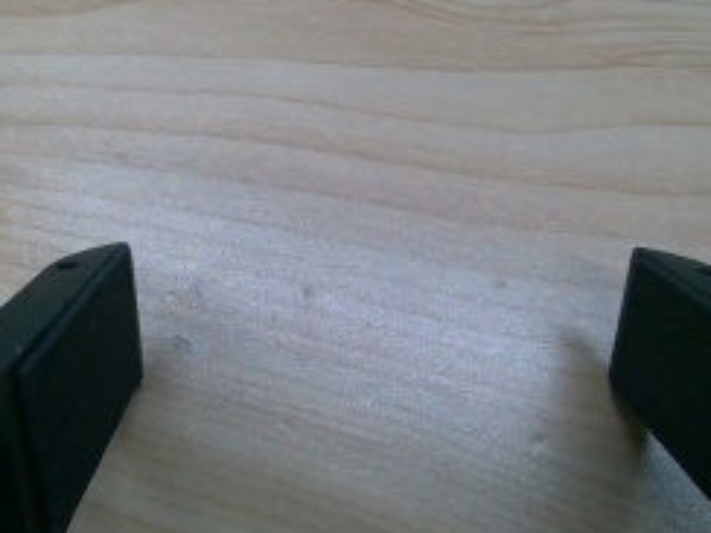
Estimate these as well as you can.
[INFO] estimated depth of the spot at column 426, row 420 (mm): 99
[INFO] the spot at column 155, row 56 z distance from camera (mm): 131
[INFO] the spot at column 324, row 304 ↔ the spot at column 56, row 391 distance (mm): 51
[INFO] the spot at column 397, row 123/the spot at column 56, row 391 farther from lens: spot at column 397, row 123
